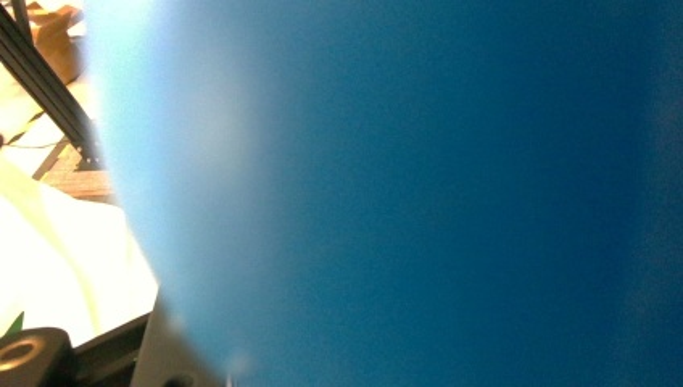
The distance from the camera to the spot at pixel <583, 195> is 49 millimeters.
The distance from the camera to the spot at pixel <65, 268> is 314 millimeters.
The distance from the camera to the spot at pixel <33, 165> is 1301 millimeters.
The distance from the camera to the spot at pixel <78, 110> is 1215 millimeters.
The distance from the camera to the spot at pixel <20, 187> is 365 millimeters.
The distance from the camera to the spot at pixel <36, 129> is 1465 millimeters.
